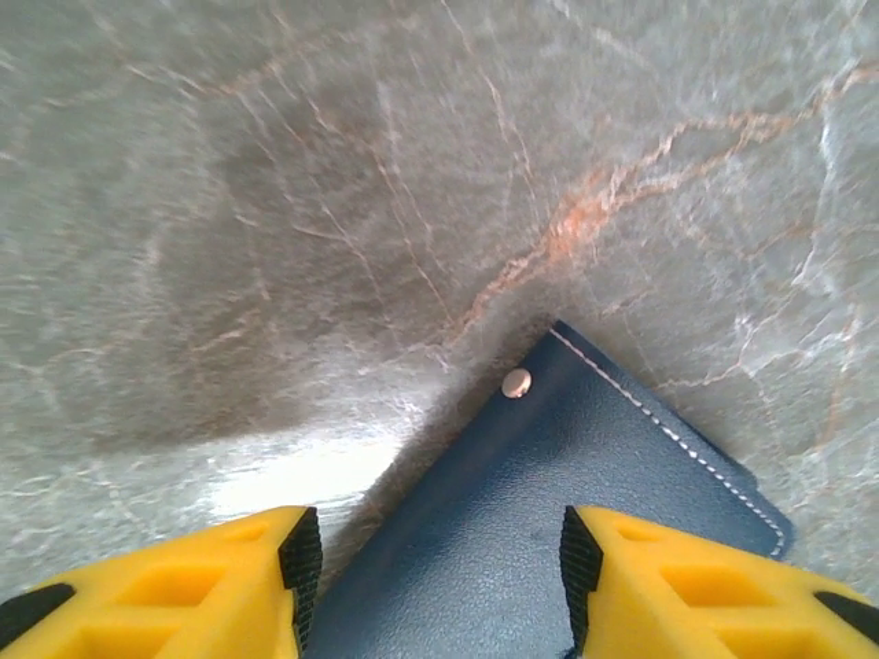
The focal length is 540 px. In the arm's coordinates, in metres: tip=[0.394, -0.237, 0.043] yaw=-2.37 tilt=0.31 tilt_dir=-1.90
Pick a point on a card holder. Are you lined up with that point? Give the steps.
Card holder: at (459, 577)
Where the gripper would land: (406, 452)
Error right in the image ≈ 0.007 m
Error up in the image ≈ -0.023 m
Image right, in the arm's axes = (cos(yaw), sin(yaw)) = (cos(-2.37), sin(-2.37)) = (-0.717, -0.697)
Image up, in the arm's axes = (-sin(yaw), cos(yaw)) = (0.697, -0.717)
Move = error right × image right + error up × image up = 0.007 × (-0.717, -0.697) + (-0.023) × (0.697, -0.717) = (-0.021, 0.012) m
Goal = tip + move = (0.394, -0.237) + (-0.021, 0.012) = (0.373, -0.225) m
Length of the move = √((-0.021)² + 0.012²) = 0.024 m
Lined up (within 0.02 m)? 0.024 ≥ 0.02, so no
